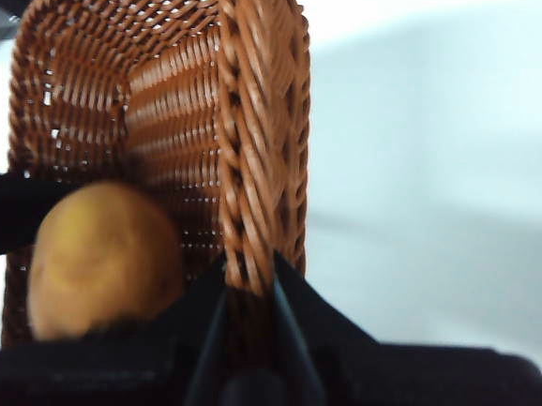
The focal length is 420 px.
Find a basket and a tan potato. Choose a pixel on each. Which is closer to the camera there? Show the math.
Basket: at (159, 68), depth ≈ 24.6 cm
Tan potato: at (107, 261), depth ≈ 18.0 cm
Depths: 18.0 < 24.6
Closer to the camera: tan potato
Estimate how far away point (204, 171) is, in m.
0.214
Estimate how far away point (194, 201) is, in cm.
21.8
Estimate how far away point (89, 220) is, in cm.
18.4
